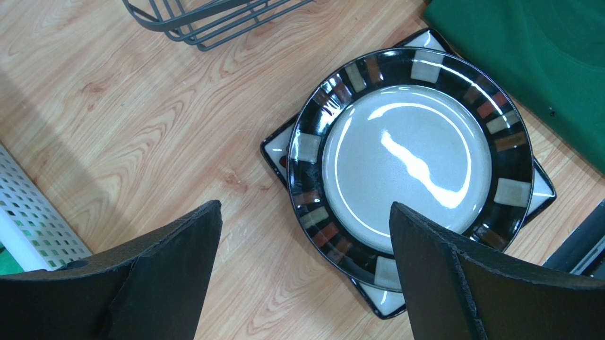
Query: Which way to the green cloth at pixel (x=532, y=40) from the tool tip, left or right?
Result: right
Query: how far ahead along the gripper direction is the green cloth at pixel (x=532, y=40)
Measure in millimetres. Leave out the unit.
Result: 201
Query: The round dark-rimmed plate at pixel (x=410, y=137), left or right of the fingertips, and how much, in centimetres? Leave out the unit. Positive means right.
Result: +10.0
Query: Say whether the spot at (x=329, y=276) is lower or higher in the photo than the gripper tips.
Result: lower
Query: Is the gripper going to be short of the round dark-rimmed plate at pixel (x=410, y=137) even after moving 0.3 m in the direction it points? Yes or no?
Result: no
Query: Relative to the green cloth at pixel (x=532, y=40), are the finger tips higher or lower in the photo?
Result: lower
